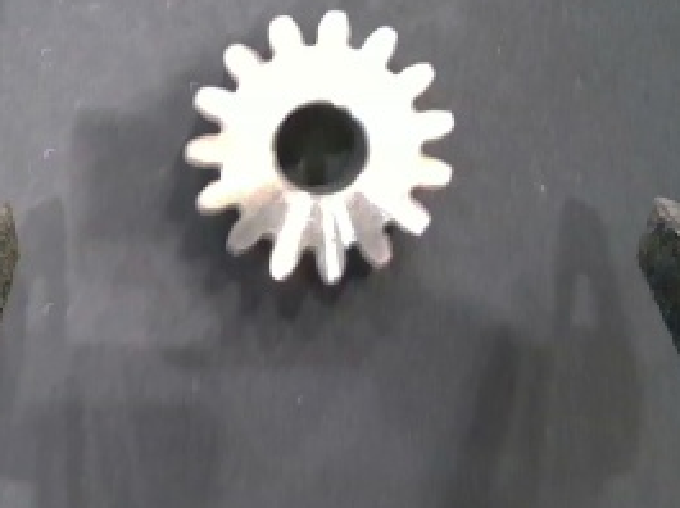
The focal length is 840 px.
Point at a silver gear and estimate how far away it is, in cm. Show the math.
Pixel: (334, 73)
Edge pixels: (233, 47), (385, 224)
Size in pixels = √((385 - 233)² + (224 - 47)²) = 233 px
Physical size ≈ 3.7 cm
Distance from the camera = focal length × physical size / size in pixels = 840 × 3.7 / 233 = 13.3 cm
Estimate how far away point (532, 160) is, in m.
0.156
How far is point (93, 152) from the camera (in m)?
0.157
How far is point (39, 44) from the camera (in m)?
0.154
